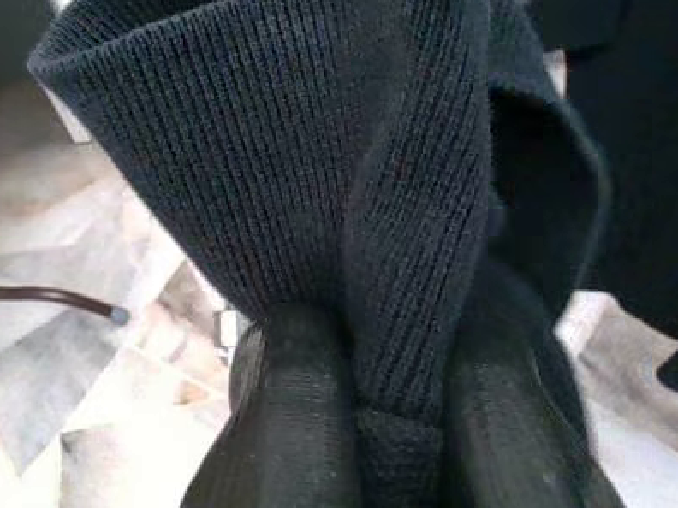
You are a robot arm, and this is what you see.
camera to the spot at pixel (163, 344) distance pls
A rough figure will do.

Approximately 102 centimetres.

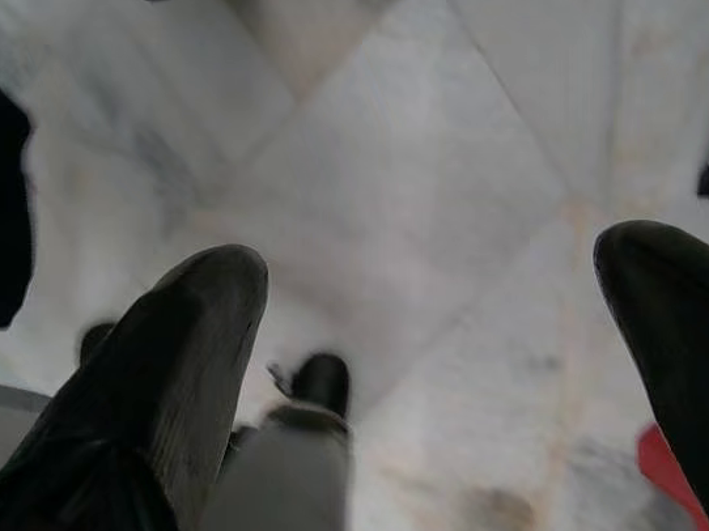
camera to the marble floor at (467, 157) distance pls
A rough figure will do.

Approximately 64 centimetres.

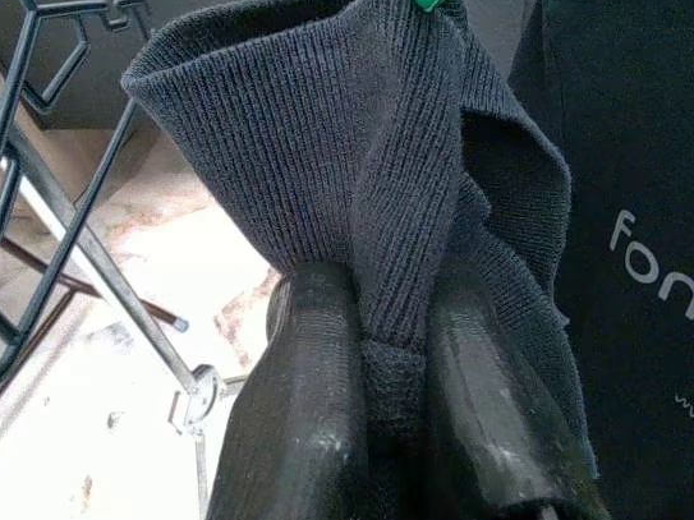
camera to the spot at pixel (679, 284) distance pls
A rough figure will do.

Approximately 27 centimetres.

